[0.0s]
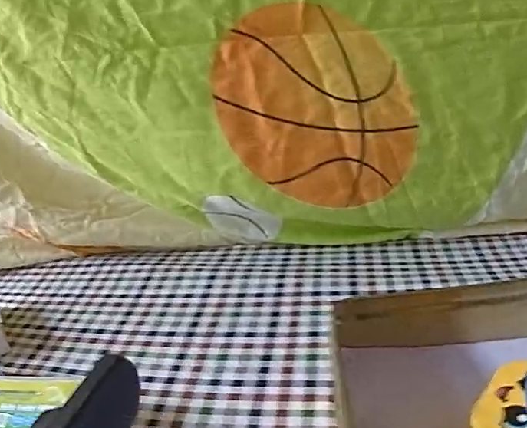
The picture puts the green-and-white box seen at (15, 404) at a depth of 20.8 cm.
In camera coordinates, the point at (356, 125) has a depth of 34.4 cm.
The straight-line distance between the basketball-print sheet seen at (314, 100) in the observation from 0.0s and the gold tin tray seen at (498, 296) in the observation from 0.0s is 19.1 cm.
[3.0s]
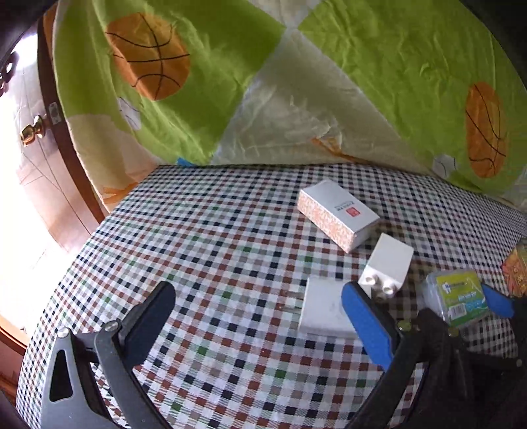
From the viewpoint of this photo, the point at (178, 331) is 12.8 cm away.
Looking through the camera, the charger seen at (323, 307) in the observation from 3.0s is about 11.6 cm away.
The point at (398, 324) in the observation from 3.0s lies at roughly 6.3 cm from the camera.
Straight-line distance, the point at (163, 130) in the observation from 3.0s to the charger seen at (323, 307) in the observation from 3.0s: 29.2 cm.
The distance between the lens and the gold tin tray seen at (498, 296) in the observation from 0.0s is 23.6 cm.
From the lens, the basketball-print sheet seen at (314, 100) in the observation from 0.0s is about 33.9 cm away.
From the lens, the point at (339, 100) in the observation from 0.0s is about 33.9 cm away.
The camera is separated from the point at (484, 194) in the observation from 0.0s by 36.1 cm.
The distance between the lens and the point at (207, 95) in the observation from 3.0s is 21.6 cm.
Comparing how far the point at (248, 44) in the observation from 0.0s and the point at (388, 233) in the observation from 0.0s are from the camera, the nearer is the point at (248, 44) in the observation from 0.0s.
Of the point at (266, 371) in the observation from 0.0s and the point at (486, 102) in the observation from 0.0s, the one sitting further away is the point at (486, 102) in the observation from 0.0s.
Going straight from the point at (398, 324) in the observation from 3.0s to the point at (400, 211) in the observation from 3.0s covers 18.5 cm.
